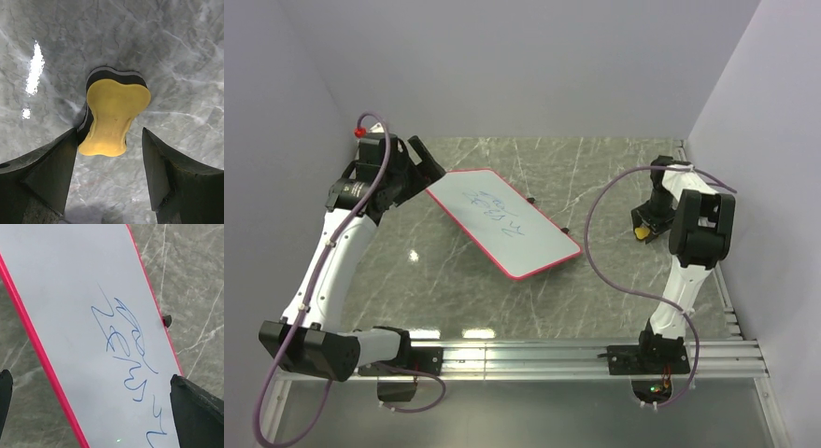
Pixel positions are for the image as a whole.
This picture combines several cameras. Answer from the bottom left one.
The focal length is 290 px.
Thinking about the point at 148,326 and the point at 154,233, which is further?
the point at 154,233

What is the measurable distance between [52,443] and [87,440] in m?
0.210

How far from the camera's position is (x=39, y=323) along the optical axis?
225mm

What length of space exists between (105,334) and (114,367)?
3.8 cm

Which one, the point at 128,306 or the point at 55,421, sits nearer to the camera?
the point at 128,306

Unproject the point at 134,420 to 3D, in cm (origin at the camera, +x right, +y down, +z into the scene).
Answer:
(2.5, 9.5, 31.9)

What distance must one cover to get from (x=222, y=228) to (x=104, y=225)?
1.086 ft

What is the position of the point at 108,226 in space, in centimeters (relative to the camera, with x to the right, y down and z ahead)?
(-0.5, -14.8, 39.2)

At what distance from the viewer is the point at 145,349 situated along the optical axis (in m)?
0.396

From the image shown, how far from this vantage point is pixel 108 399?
28.4 cm

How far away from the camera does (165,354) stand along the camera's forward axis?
0.459 metres

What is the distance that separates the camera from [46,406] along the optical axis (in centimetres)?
41.8

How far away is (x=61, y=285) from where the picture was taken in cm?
26.5

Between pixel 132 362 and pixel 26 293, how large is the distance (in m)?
0.173

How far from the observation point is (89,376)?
268mm

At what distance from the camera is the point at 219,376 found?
0.610 meters
